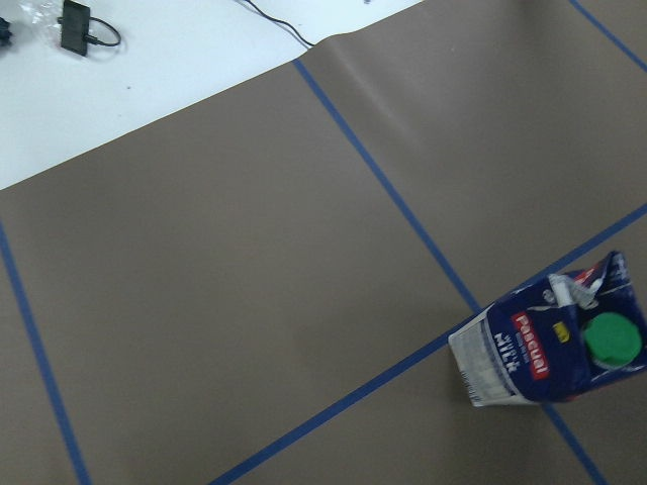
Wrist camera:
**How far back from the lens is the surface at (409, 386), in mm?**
around 461mm

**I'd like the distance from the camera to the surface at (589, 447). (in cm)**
around 44.1cm

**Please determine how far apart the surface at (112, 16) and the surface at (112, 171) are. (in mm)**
around 334mm

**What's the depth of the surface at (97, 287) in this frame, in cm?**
around 49.4cm

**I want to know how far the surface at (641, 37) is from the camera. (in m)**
around 0.636m

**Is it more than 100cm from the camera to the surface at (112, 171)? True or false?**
false

